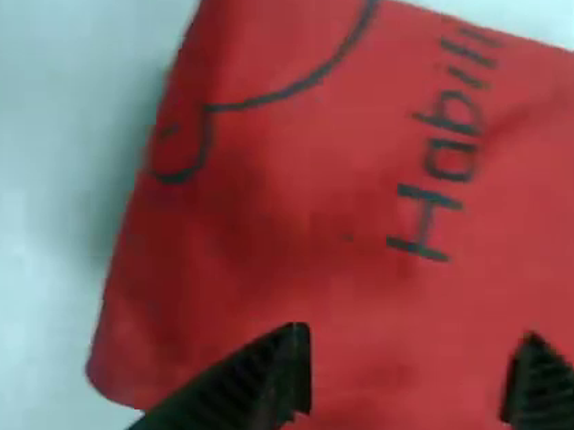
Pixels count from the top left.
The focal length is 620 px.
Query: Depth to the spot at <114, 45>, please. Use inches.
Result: 8.7 inches
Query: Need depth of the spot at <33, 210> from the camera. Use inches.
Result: 8.8 inches
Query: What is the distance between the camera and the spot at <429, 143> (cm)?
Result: 15.2 centimetres
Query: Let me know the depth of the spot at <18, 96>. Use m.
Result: 0.221 metres
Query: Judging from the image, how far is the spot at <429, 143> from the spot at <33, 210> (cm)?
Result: 14.2 centimetres
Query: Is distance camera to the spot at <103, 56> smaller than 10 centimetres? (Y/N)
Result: N
